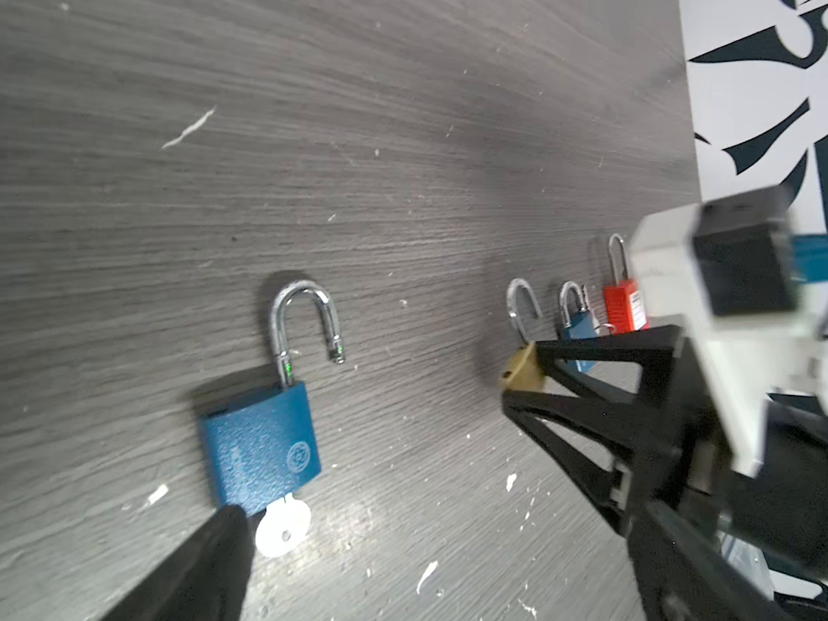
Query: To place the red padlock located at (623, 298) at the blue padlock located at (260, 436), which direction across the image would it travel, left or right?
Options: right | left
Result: left
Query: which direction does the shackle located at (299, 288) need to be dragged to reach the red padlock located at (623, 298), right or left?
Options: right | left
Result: right
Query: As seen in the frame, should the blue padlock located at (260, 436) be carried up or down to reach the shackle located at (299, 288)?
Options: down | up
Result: up
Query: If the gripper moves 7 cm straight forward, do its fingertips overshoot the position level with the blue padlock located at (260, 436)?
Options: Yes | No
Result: Yes
